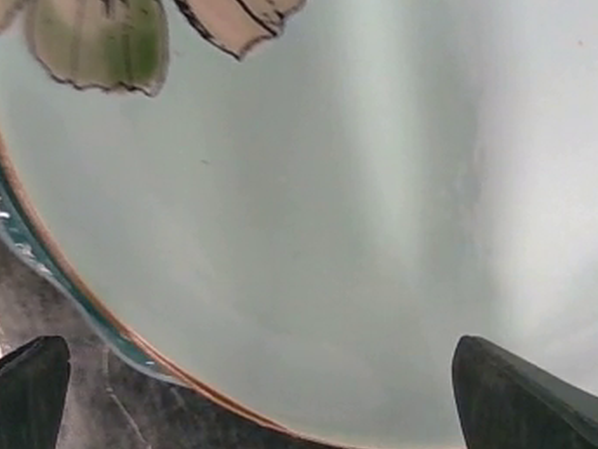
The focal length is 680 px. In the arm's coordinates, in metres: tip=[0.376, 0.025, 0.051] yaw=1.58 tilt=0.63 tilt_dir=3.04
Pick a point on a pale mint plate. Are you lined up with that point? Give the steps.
Pale mint plate: at (318, 117)
Where the gripper would land if lowered vertically: (246, 296)
Error right in the image: about 0.016 m
Error up in the image: about 0.050 m
Image right, in the arm's axes = (cos(yaw), sin(yaw)) = (cos(1.58), sin(1.58)) = (-0.009, 1.000)
Image up, in the arm's axes = (-sin(yaw), cos(yaw)) = (-1.000, -0.009)
Move = error right * image right + error up * image up = 0.016 * (-0.009, 1.000) + 0.050 * (-1.000, -0.009) = (-0.050, 0.016) m
New position = tip + move = (0.376, 0.025) + (-0.050, 0.016) = (0.326, 0.041) m
Length of the move = sqrt((-0.050)^2 + 0.016^2) = 0.052 m
Lined up (within 0.02 m)? 0.052 >= 0.02, so no
